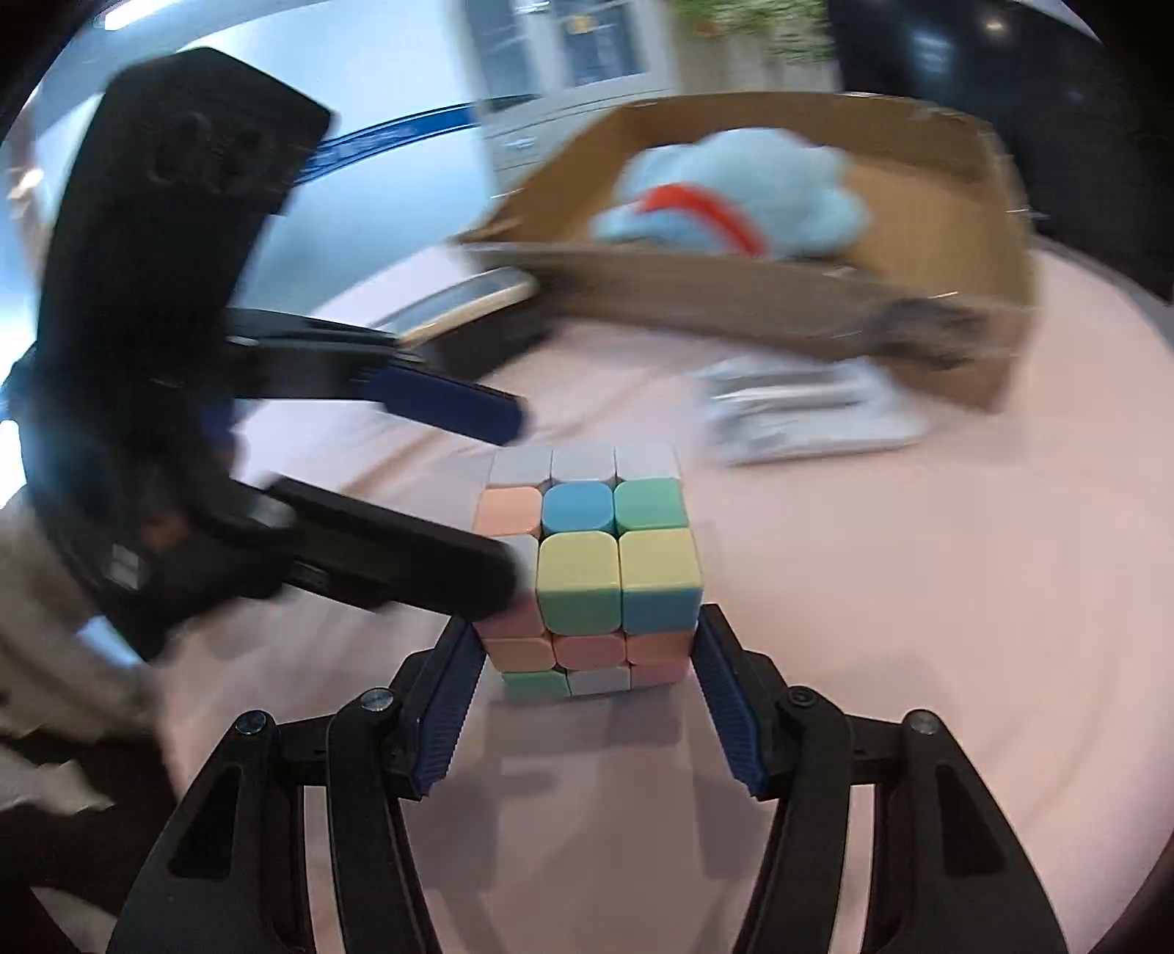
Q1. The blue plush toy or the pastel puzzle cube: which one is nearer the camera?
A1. pastel puzzle cube

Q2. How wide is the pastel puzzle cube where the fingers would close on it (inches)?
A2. 0.7

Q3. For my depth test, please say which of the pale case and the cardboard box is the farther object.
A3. pale case

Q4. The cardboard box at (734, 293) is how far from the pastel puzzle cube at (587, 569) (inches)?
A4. 7.4

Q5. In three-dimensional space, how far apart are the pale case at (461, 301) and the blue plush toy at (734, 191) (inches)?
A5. 7.5

